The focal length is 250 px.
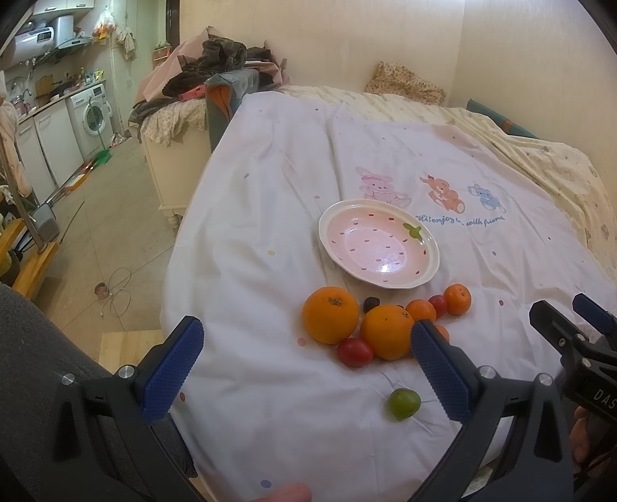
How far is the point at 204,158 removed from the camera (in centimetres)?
80.5

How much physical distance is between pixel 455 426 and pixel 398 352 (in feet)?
0.376

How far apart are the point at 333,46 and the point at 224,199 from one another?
5.201ft

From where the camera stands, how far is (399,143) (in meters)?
0.693

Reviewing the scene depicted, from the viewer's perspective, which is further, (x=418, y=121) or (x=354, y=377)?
(x=418, y=121)

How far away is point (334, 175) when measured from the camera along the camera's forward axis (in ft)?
1.677

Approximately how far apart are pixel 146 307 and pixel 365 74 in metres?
1.919

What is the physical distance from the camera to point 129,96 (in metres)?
1.909

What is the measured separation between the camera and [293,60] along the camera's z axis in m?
1.278

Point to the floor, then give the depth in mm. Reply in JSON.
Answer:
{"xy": [105, 232], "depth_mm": 1026}

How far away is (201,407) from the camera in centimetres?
18.6

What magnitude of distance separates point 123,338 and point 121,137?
2.742 meters

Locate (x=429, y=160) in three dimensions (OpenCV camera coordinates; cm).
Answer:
(35.8, -26.6, 62.8)

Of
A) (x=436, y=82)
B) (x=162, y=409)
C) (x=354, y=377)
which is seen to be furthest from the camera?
(x=436, y=82)

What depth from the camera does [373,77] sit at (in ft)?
4.582

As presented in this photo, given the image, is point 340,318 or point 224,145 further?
point 224,145

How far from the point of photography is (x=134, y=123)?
622 millimetres

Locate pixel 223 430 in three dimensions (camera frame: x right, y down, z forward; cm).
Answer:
(-7.9, 16.7, 17.3)
